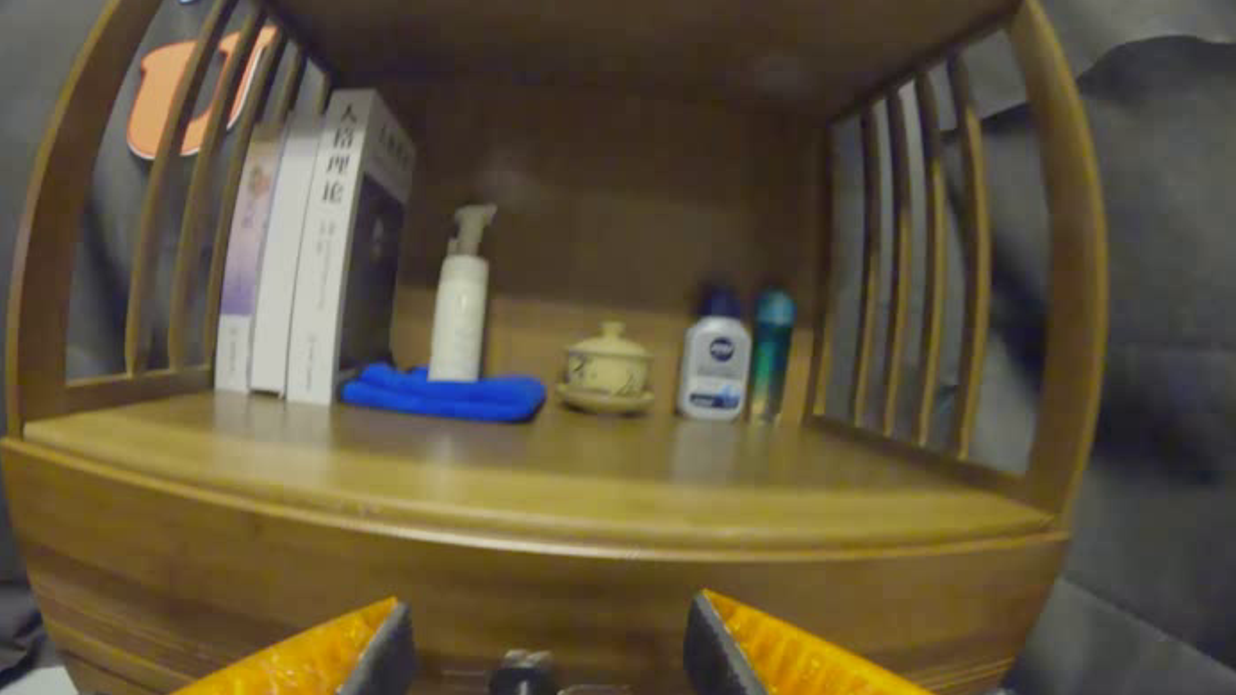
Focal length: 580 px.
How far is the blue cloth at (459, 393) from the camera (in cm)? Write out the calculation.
Real size ≈ 14.4 cm
Edge pixels: (347, 383), (542, 402)
Size in the image = √((542 − 347)² + (402 − 383)²) = 196 px
Depth = focal length × real size / size in the image = 580 × 14.4 / 196 = 42.6 cm
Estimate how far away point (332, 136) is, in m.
0.369
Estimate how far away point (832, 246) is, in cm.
51.1
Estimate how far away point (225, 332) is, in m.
0.387
